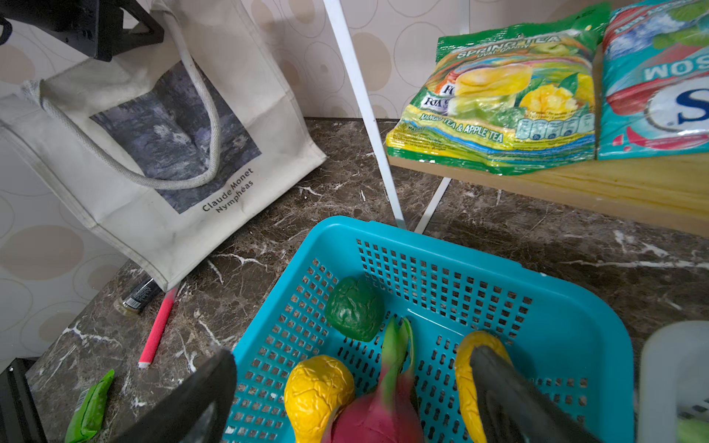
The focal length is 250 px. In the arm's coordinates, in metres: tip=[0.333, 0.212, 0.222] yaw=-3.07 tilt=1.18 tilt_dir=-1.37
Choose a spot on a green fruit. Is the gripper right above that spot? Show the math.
Green fruit: at (355, 312)
Going straight down, the gripper lands at: (411, 403)
Error right in the image ≈ -0.043 m
Error up in the image ≈ 0.072 m
Image right, in the arm's axes = (cos(yaw), sin(yaw)) = (cos(-3.07), sin(-3.07)) = (-0.997, -0.072)
Image up, in the arm's axes = (-sin(yaw), cos(yaw)) = (0.072, -0.997)
Move = error right · image right + error up · image up = -0.043 · (-0.997, -0.072) + 0.072 · (0.072, -0.997) = (0.048, -0.069) m
Target = tip + move = (0.333, 0.212) + (0.048, -0.069) = (0.381, 0.143) m
Length of the move = √(0.048² + (-0.069)²) = 0.084 m
Lined up (within 0.02 m)? 0.084 ≥ 0.02, so no
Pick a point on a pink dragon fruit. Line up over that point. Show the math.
Pink dragon fruit: at (377, 418)
Going straight down, the gripper lands at: (411, 403)
Error right in the image ≈ -0.022 m
Error up in the image ≈ -0.010 m
Image right, in the arm's axes = (cos(yaw), sin(yaw)) = (cos(-3.07), sin(-3.07)) = (-0.997, -0.072)
Image up, in the arm's axes = (-sin(yaw), cos(yaw)) = (0.072, -0.997)
Move = error right · image right + error up · image up = -0.022 · (-0.997, -0.072) + (-0.010) · (0.072, -0.997) = (0.021, 0.012) m
Target = tip + move = (0.333, 0.212) + (0.021, 0.012) = (0.354, 0.224) m
Length of the move = √(0.021² + 0.012²) = 0.024 m
Lined up before the move (within 0.02 m)? 0.024 ≥ 0.02, so no
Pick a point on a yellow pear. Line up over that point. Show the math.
Yellow pear: at (318, 387)
Going straight down, the gripper lands at: (411, 403)
Error right in the image ≈ -0.080 m
Error up in the image ≈ 0.014 m
Image right, in the arm's axes = (cos(yaw), sin(yaw)) = (cos(-3.07), sin(-3.07)) = (-0.997, -0.072)
Image up, in the arm's axes = (-sin(yaw), cos(yaw)) = (0.072, -0.997)
Move = error right · image right + error up · image up = -0.080 · (-0.997, -0.072) + 0.014 · (0.072, -0.997) = (0.081, -0.008) m
Target = tip + move = (0.333, 0.212) + (0.081, -0.008) = (0.414, 0.204) m
Length of the move = √(0.081² + (-0.008)²) = 0.081 m
Lined up before the move (within 0.02 m)? 0.081 ≥ 0.02, so no
